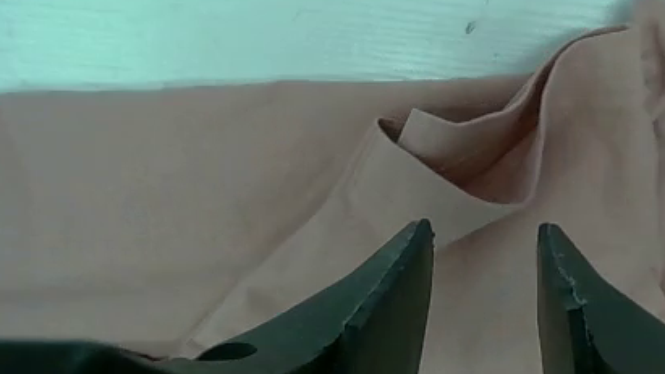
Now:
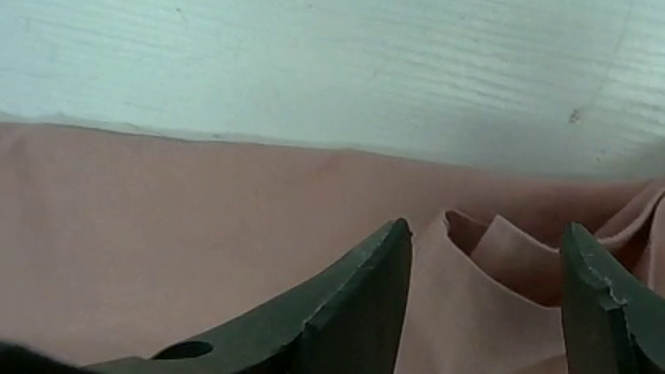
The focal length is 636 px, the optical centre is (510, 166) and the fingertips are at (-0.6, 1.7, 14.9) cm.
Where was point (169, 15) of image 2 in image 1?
out of view
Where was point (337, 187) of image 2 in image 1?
[279, 112]
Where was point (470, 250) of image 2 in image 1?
[396, 138]
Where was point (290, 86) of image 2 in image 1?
[226, 33]
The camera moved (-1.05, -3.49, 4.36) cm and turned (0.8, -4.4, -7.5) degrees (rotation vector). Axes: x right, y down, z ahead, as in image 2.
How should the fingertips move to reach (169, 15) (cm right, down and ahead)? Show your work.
Same point in image 1: out of view, so can't triangulate
Depth ~ 21.0 cm
Right of the camera ~ -11.4 cm
Down from the camera ~ -5.1 cm
From the fingertips = (right, down, depth) - fingertips = (-11.4, -5.1, 21.0) - (-0.6, 1.7, 14.9) = (-10.8, -6.8, 6.1) cm
If I closed now, would that point be between the fingertips? no
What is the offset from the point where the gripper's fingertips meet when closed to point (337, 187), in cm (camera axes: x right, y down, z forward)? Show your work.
Same point in image 1: (279, 112)
Lens distortion: small
With the camera's turn undone = (279, 112) rotated by (-0.8, 4.4, 7.5) degrees = (341, 96)
Disparity in y = 96 - 187 = -91 px
Pixels from centre = 96 - 166 = -70 px
Depth = (focal length * move down - pixels from centre * move ahead) / disparity = (636 * (-3.49) - (-70) * 4.36) / (-91) = (-2219.64 - (-305.2)) / (-91) = -1914.44 / (-91) = 21.0 cm
Right of the camera = (x - centre x) * depth / focal length = (337 - 510) * 21.0 / 636 = -5.7 cm
Down from the camera = (y - centre y) * depth / focal length = (187 - 166) * 21.0 / 636 = 0.7 cm
From the fingertips = (right, down, depth) - fingertips = (-5.7, 0.7, 21.0) - (-0.6, 1.7, 14.9) = (-5.1, -1.0, 6.1) cm
If I closed now, would that point be between the fingertips? no
